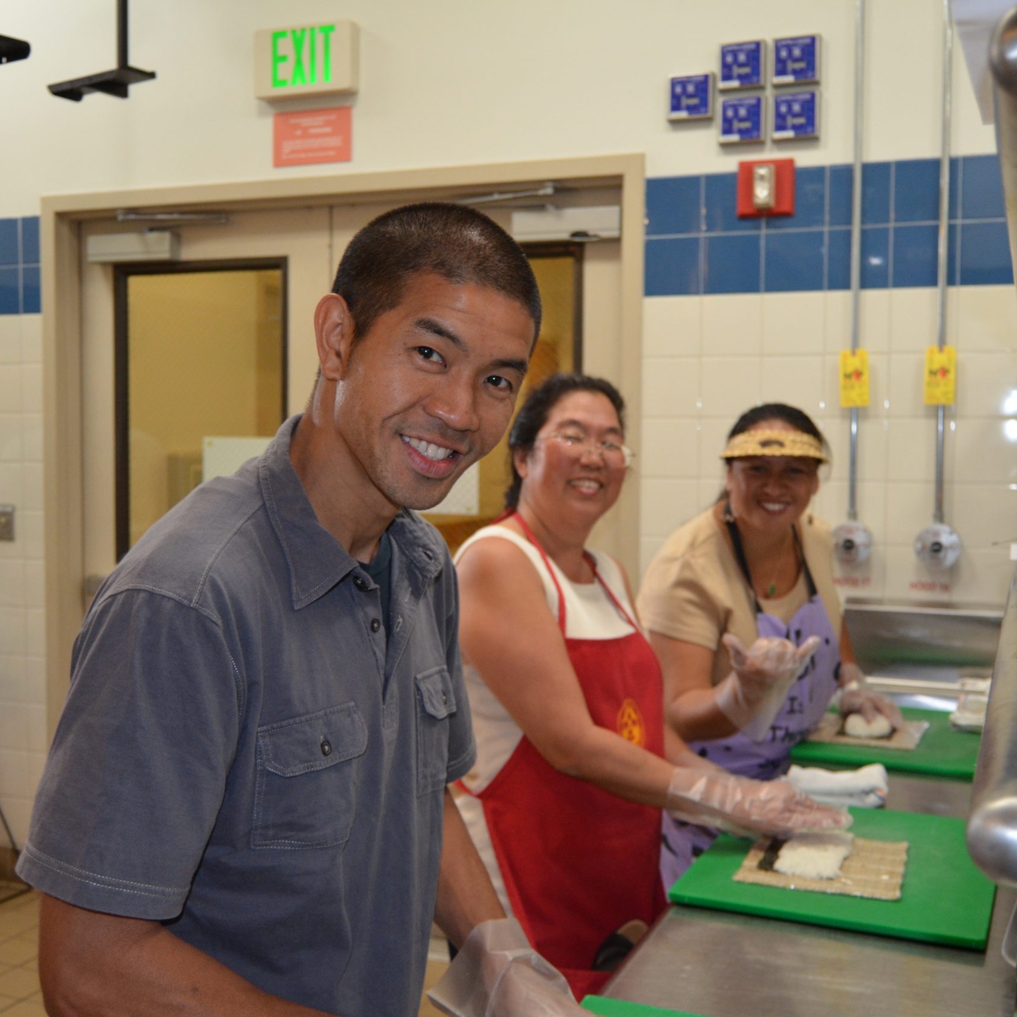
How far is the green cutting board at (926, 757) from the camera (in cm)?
234.6
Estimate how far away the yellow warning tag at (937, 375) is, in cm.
297.1
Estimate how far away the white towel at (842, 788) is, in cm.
199.1
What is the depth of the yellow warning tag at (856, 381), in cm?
303.3
